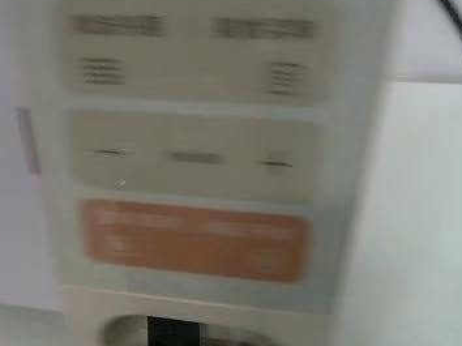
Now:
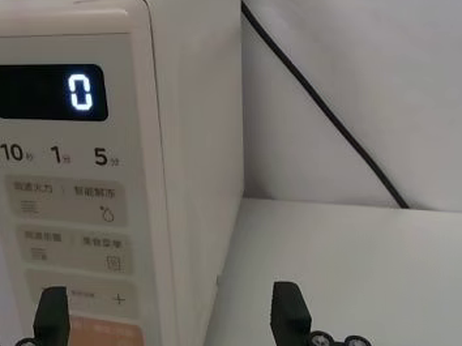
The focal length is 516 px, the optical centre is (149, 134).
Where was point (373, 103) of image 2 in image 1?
out of view
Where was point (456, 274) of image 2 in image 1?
out of view
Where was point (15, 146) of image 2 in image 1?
out of view
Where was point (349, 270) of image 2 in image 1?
[453, 157]
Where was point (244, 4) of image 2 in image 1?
out of view
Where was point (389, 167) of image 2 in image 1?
out of view
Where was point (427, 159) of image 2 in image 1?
out of view
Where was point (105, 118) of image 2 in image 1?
out of view
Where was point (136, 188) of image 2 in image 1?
out of view
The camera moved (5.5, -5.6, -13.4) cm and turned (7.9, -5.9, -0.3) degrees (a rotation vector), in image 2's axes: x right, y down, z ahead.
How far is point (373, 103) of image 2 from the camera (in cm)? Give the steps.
Match in image 1: out of view, so can't triangulate
Depth by eye ≈ 46.8 cm
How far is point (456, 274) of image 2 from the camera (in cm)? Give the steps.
Match in image 1: out of view, so can't triangulate
Depth by eye ≈ 40.8 cm
